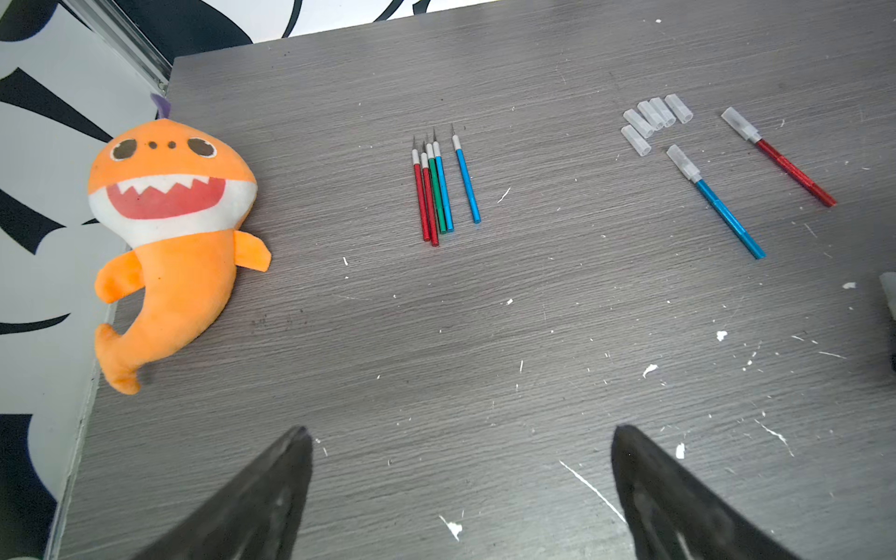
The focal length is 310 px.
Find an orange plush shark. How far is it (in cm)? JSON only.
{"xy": [172, 187], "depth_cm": 27.8}
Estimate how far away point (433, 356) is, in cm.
29.1
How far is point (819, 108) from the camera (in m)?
0.378
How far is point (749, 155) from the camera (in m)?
0.357
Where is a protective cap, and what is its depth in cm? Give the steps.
Pixel: (732, 117)
Opposite edges: (725, 110), (757, 141)
Size in pixels = sqrt((757 - 725)^2 + (141 - 110)^2) = 45 px
True size: about 4.9 cm
Depth = focal length * true size / size in pixels = 310 * 4.9 / 45 = 33.8 cm
